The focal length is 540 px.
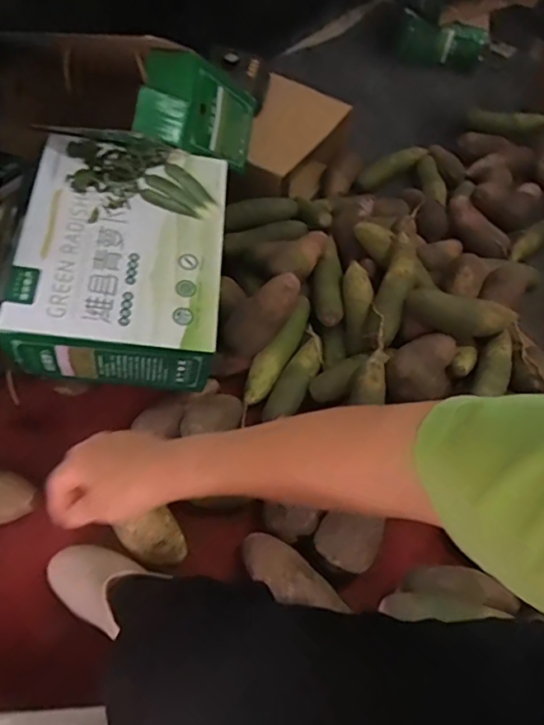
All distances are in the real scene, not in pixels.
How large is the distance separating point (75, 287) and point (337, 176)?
84.0 centimetres

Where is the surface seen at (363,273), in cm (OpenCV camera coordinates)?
(15.9, -15.6, 94.4)

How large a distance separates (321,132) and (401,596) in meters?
1.079

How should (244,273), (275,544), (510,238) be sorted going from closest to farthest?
(275,544), (244,273), (510,238)

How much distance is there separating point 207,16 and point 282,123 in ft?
0.939

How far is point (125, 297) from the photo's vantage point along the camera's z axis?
0.725 meters

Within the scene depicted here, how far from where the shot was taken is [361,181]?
134.2cm

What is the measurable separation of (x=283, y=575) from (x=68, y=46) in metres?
0.914

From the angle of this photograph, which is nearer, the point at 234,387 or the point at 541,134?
the point at 234,387

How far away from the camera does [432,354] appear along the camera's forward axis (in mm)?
867

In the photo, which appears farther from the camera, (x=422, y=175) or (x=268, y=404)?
(x=422, y=175)

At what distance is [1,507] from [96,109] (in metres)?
0.707

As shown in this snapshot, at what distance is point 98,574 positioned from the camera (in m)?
0.694

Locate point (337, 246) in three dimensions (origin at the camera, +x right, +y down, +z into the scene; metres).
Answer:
(0.128, -0.226, 1.055)

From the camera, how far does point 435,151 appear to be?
1385mm

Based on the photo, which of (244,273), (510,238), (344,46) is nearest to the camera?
(244,273)

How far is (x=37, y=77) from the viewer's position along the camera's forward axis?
3.019 ft

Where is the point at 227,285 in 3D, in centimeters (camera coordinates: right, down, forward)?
(-7.7, -13.5, 94.4)

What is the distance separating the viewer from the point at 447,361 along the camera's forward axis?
34.95 inches

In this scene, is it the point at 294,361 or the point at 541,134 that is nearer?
the point at 294,361

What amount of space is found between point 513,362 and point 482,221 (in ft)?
1.330

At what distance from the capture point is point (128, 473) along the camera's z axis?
1.268 ft

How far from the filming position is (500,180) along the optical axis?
1.311 metres
